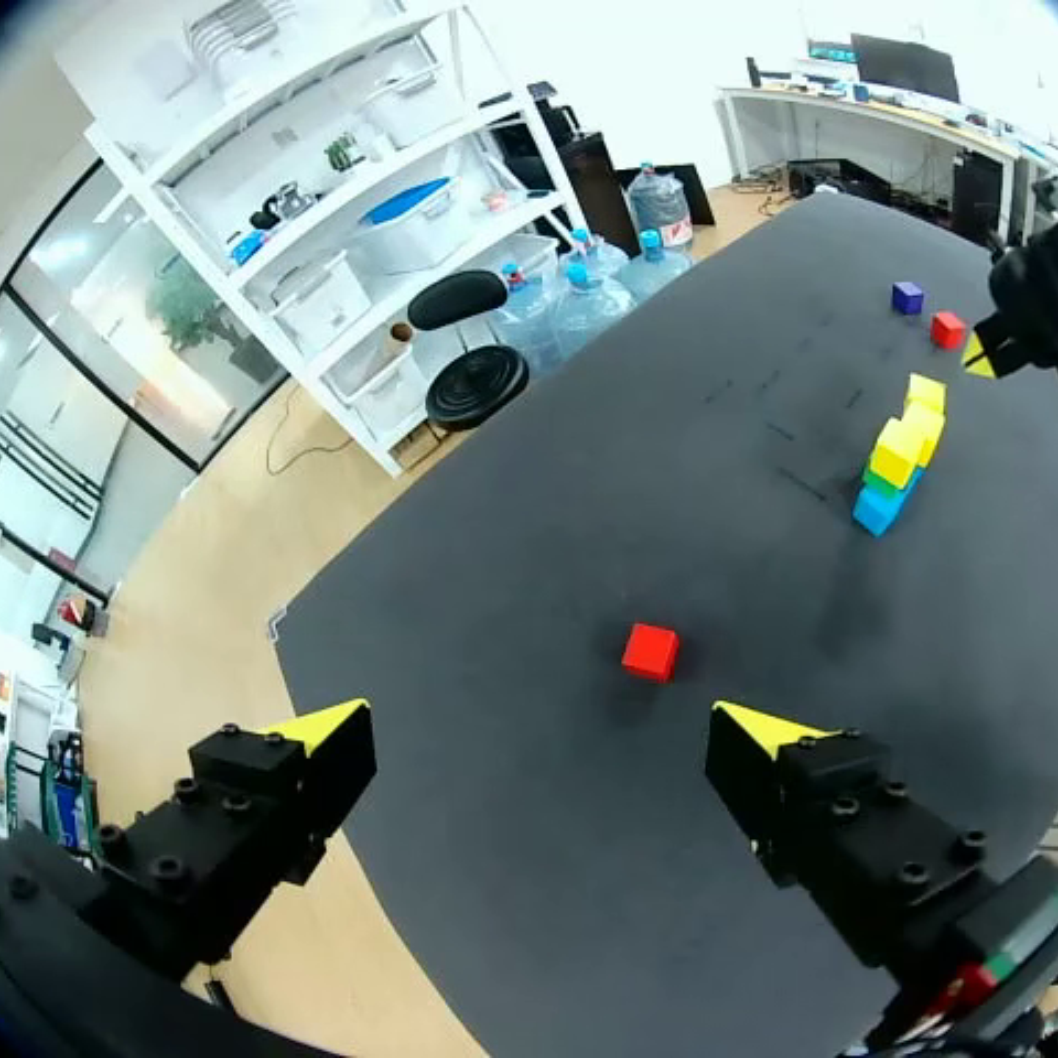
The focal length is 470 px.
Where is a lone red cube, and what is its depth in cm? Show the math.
Location: (649, 649)
Endpoints: (624, 645), (678, 659)
Span in pixels = sqrt((678 - 624)^2 + (659 - 645)^2) = 56 px
Actual span ≈ 3.8 cm
Depth = focal length * actual span / span in pixels = 470 * 3.8 / 56 = 31.9 cm
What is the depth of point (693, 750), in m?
0.282
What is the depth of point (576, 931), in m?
0.239
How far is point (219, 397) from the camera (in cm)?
257.2
